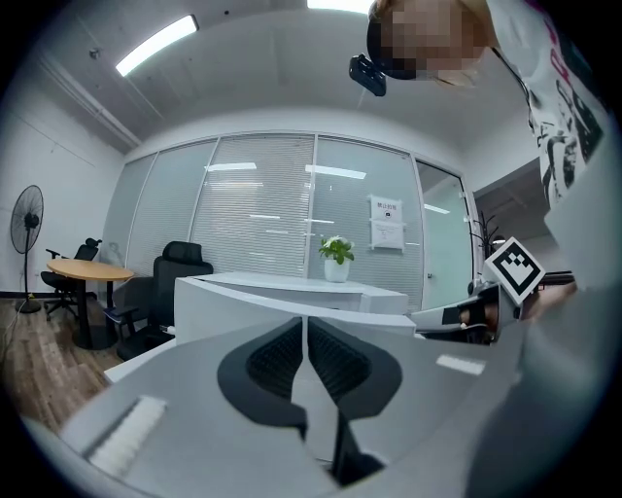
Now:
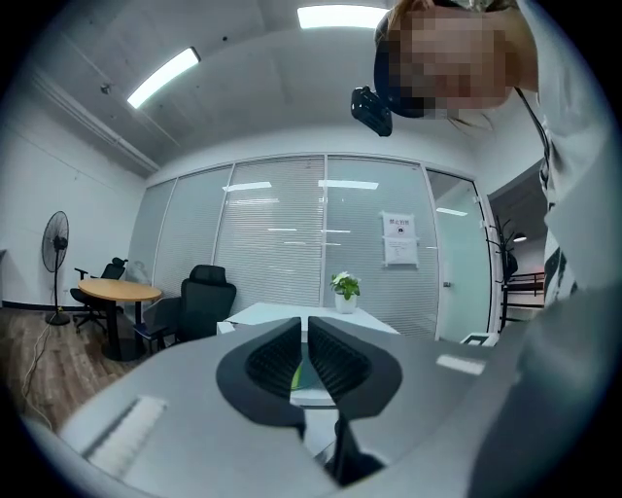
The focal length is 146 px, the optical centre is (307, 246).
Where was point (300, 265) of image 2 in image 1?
[283, 244]
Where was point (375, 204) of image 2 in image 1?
[363, 192]
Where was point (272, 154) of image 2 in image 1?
[260, 130]
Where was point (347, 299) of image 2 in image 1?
[339, 264]
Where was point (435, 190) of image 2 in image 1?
[424, 182]
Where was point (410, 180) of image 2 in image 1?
[399, 169]
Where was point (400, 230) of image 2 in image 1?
[388, 214]
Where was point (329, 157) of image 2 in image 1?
[320, 137]
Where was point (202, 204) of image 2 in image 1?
[182, 179]
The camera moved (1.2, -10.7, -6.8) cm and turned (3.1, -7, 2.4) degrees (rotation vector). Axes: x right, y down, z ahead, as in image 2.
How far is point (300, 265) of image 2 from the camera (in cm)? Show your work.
In image 1: (283, 244)
Lens distortion: small
Without the rotation = (283, 244) rotated by (-3.1, 7, -2.4) degrees = (301, 253)
Parallax in y = 253 − 265 = -12 px
Pixels from centre = 253 − 246 = 7 px
Depth = (focal length × move down − pixels from centre × move ahead) ÷ parallax = (146 × (-10.7) − 7 × (-6.8)) ÷ (-12) = (-1562.2 − (-47.6)) ÷ (-12) = -1514.6 ÷ (-12) = 126.2 cm
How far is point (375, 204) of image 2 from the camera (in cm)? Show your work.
In image 1: (363, 192)
Lens distortion: small
Without the rotation = (363, 192) rotated by (-3.1, 7, -2.4) degrees = (381, 195)
Parallax in y = 195 − 204 = -9 px, too small to triangulate
Estimated depth ≈ 128.7 cm
